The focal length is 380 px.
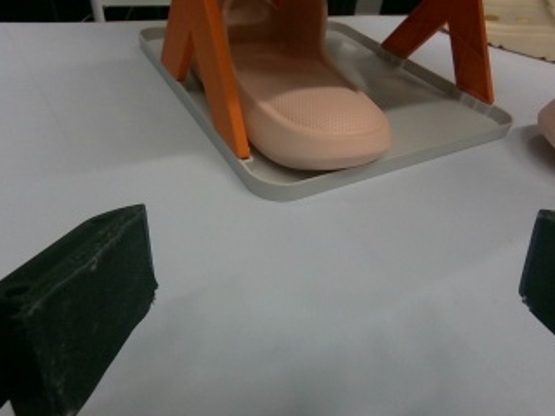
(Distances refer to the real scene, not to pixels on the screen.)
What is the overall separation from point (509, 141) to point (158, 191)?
27.0cm

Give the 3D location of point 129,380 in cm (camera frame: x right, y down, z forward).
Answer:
(-5.1, 6.0, 13.2)

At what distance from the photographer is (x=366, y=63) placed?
37.8cm

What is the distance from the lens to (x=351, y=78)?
0.34m

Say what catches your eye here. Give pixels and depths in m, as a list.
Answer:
- pink slipper (307, 111): 0.214 m

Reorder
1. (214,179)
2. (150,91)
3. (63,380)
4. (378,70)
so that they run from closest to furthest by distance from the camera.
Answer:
1. (63,380)
2. (214,179)
3. (150,91)
4. (378,70)

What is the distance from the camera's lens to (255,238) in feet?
0.62

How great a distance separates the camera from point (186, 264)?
172 millimetres

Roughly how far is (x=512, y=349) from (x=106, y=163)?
0.737 feet

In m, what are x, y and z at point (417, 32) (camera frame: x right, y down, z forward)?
(0.135, -0.170, 0.355)

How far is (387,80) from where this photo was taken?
1.148 feet

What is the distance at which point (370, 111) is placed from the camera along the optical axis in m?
0.23

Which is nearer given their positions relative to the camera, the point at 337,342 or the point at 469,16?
the point at 337,342

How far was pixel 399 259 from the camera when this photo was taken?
186mm

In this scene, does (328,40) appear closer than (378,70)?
No

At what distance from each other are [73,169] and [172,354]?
5.03 inches

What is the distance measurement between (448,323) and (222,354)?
9.7cm

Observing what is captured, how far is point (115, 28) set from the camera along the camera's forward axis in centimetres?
37.5
